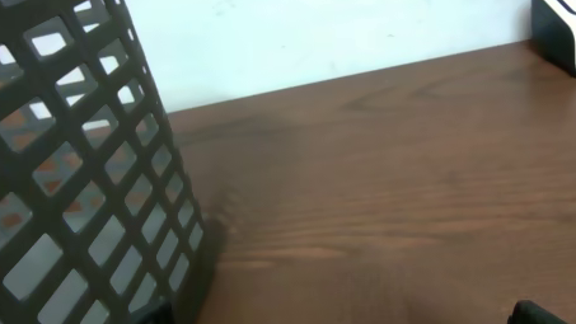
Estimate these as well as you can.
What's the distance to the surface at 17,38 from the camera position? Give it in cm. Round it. roughly 18 cm
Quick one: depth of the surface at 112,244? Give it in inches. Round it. roughly 9 in
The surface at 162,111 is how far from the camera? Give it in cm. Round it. roughly 28 cm
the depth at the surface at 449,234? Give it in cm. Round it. roughly 30 cm
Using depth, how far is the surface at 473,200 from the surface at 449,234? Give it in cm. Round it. roughly 4 cm
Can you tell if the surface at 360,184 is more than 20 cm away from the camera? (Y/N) Y
